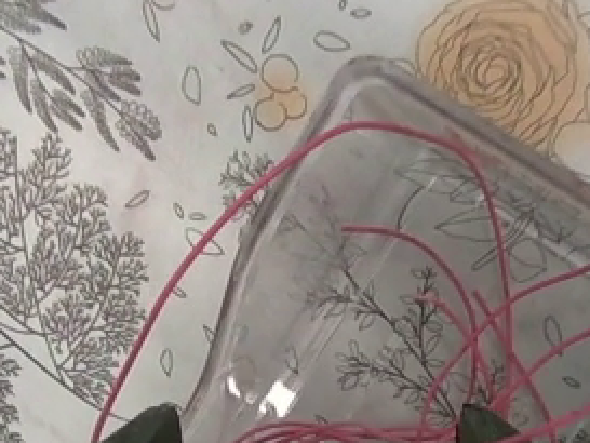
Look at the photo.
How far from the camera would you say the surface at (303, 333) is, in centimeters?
Roughly 21 cm.

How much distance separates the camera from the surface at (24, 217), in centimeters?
Somewhere near 23 cm.

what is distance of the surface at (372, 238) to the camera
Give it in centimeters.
Somewhere near 20 cm.

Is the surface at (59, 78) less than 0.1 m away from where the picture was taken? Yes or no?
No.

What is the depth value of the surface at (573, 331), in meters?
Approximately 0.19 m.

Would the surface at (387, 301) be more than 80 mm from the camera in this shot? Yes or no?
Yes.

